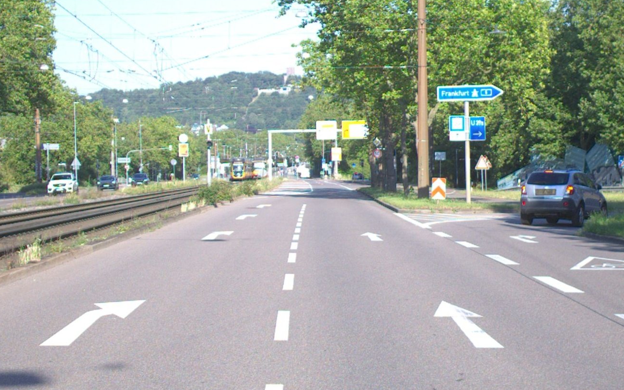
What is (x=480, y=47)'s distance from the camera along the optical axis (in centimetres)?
7426

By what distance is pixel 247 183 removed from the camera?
76263 mm

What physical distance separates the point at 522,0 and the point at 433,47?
5103 mm

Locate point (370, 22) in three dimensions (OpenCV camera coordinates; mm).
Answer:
(2799, -8174, 78159)

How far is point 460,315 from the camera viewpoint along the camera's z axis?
17.1 meters

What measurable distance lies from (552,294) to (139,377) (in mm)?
8882

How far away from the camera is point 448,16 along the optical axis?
76451 millimetres

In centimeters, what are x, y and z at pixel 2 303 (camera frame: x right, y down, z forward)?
(-345, 120, 1840)

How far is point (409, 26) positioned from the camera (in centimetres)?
7568

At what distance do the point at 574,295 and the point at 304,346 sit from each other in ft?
21.6

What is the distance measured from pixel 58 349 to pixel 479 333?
3.99 metres

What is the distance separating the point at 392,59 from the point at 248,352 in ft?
213

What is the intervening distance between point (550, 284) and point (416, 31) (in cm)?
5388

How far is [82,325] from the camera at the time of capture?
52.2 ft

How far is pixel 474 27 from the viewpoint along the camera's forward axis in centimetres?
7502

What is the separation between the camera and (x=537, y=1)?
244ft

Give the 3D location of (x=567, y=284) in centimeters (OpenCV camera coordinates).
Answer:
(341, 119, 2185)

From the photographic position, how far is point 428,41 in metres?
74.9
